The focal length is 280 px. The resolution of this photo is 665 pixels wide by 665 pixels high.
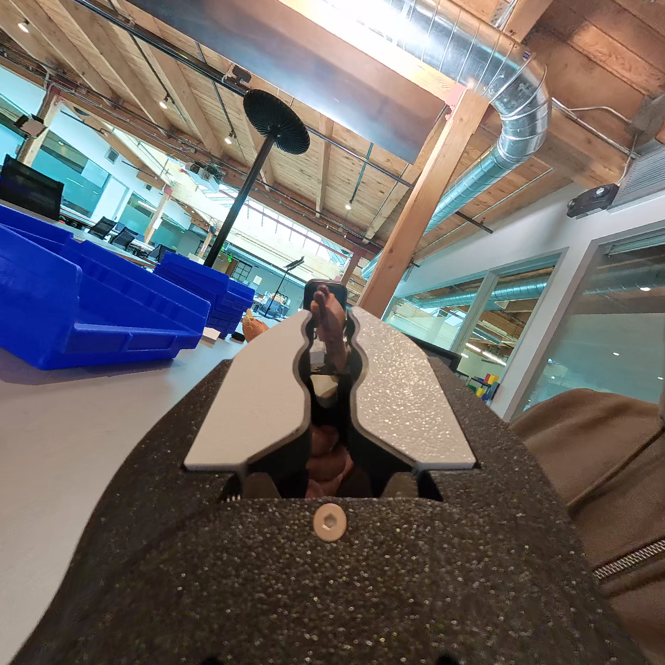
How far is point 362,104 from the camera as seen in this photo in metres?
2.09

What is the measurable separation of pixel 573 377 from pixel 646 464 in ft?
6.87

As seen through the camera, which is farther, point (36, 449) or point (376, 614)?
point (36, 449)

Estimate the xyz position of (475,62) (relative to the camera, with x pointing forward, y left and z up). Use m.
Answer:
(1.507, -0.770, 1.460)

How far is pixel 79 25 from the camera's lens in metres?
3.59

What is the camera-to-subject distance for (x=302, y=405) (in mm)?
77

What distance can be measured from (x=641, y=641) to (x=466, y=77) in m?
2.24

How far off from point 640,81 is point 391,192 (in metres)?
2.61

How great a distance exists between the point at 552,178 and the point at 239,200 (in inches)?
117.16

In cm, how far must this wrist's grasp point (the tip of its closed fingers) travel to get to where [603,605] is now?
12.1

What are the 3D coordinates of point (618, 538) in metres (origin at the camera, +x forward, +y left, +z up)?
(0.195, -0.200, -0.144)

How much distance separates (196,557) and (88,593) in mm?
18

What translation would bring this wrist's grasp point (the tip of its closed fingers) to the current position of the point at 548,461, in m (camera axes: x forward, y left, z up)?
(0.129, -0.212, -0.136)

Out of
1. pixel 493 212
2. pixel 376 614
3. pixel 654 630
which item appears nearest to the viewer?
pixel 376 614

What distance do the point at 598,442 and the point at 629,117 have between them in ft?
9.62

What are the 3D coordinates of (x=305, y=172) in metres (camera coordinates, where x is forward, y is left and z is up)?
(4.957, 0.477, 2.840)

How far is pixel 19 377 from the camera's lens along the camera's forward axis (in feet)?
0.76

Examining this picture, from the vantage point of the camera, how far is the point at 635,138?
1913 millimetres

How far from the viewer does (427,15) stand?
4.732 feet

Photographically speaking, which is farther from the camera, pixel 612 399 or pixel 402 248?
pixel 402 248

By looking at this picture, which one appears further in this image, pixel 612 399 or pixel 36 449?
pixel 612 399

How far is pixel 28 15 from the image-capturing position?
12.629 feet

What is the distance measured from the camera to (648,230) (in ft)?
5.62

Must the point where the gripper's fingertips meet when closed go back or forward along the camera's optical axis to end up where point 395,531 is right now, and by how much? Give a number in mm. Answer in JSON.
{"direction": "back", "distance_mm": 96}

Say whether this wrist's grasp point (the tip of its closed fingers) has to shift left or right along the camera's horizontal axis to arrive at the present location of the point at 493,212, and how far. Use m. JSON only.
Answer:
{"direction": "right", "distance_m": 2.062}

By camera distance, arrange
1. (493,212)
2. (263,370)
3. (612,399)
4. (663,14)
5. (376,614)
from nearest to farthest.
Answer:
(376,614) → (263,370) → (612,399) → (663,14) → (493,212)

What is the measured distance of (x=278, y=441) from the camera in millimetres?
68
